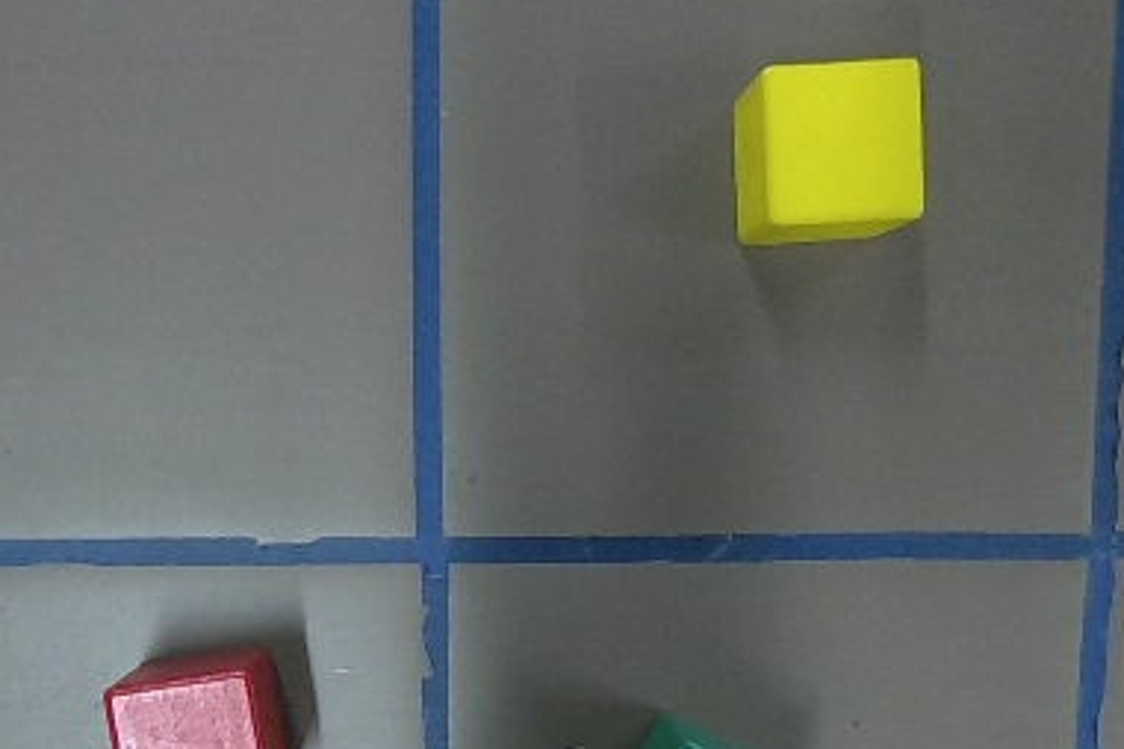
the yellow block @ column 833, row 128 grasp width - 6.0 cm
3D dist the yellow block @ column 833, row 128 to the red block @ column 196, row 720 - 27.8 cm
